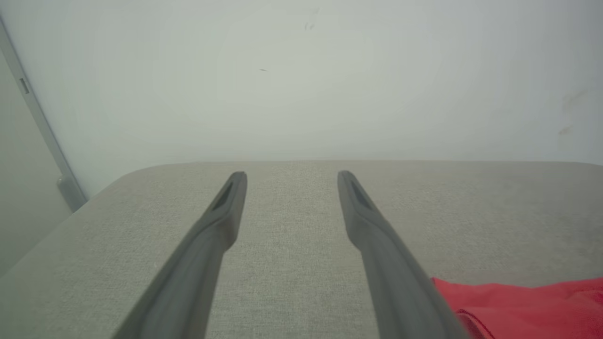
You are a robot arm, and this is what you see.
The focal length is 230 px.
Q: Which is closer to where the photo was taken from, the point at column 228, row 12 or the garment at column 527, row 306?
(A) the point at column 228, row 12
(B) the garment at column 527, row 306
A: B
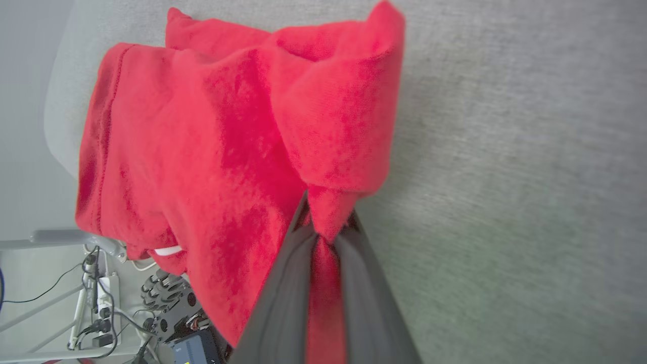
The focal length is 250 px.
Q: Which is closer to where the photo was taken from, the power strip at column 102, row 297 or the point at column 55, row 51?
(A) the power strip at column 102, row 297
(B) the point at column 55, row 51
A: B
